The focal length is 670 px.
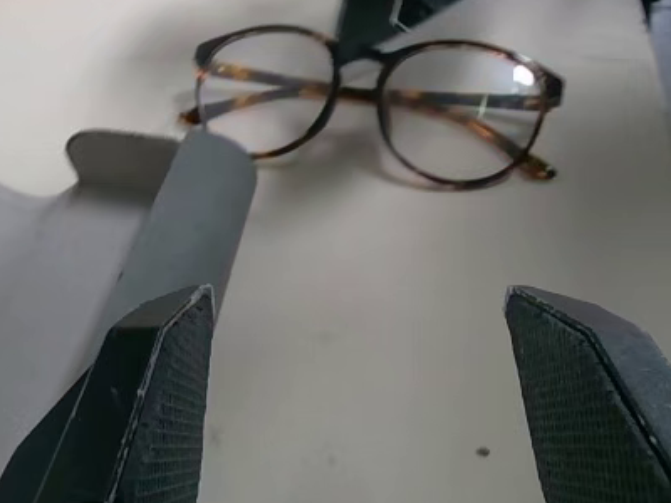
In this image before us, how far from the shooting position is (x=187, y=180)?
16.8cm

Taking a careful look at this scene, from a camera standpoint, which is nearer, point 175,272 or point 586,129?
point 175,272

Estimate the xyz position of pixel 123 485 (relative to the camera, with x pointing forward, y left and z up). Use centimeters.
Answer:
(6.1, 2.0, -2.2)

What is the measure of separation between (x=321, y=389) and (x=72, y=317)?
7.1 centimetres

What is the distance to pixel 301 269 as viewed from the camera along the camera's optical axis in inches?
7.23

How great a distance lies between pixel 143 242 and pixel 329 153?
8.1cm

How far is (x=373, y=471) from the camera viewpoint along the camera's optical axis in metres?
0.14

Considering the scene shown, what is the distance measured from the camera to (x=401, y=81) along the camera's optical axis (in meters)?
0.24

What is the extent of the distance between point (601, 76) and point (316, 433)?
0.564 feet

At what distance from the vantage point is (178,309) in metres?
0.09

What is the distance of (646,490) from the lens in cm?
6.4

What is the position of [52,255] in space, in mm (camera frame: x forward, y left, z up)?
(190, 83, -1)

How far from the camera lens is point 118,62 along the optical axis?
0.26 m

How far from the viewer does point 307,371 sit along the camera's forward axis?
0.16 meters

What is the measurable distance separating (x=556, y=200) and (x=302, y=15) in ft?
0.46

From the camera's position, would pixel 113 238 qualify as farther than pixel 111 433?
Yes

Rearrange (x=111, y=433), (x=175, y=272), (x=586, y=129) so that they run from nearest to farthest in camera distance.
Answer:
(x=111, y=433) → (x=175, y=272) → (x=586, y=129)
